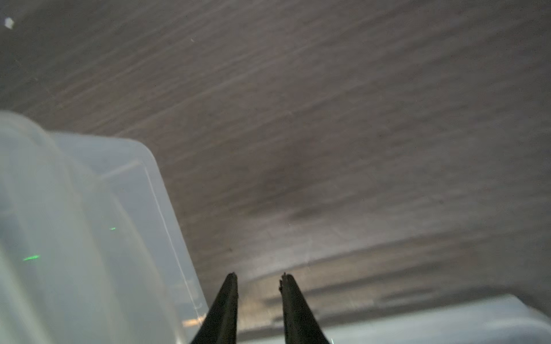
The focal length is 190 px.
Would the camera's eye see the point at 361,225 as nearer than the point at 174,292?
Yes

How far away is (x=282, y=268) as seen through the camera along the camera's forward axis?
0.420ft

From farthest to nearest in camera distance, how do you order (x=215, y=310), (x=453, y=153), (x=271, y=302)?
(x=271, y=302), (x=453, y=153), (x=215, y=310)

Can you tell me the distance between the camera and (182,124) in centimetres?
12.8

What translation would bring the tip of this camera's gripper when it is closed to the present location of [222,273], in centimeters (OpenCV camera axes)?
(-3.2, 1.5, 4.1)

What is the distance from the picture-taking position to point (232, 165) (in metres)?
0.12

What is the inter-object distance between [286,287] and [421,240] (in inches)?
3.40

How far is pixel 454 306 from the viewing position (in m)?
0.11

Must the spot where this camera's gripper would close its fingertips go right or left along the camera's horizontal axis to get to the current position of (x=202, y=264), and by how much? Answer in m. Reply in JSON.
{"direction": "left", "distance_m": 0.047}

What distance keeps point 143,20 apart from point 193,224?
128mm

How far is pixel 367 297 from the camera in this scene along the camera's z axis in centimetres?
12.1

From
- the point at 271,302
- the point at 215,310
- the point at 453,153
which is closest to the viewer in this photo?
the point at 215,310

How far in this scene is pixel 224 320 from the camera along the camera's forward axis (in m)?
0.08

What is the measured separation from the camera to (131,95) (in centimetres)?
13.1

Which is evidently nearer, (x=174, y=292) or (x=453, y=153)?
(x=453, y=153)

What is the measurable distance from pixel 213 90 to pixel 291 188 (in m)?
0.07

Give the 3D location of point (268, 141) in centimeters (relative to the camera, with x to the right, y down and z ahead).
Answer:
(0.1, -1.8, 12.0)

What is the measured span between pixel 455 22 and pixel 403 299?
0.14 m

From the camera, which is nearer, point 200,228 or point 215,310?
point 215,310

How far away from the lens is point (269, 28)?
11.2 cm

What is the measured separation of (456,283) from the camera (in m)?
0.11

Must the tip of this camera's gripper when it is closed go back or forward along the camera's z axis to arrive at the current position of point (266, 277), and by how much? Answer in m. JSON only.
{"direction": "forward", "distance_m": 0.035}

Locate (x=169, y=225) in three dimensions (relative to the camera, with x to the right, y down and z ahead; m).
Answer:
(-0.070, 0.035, 0.138)

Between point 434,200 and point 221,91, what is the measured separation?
0.14m

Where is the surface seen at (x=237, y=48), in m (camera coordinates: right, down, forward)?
(-0.018, -0.070, 0.116)

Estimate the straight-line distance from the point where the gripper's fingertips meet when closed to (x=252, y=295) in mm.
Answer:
49

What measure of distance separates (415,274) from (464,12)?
133 mm
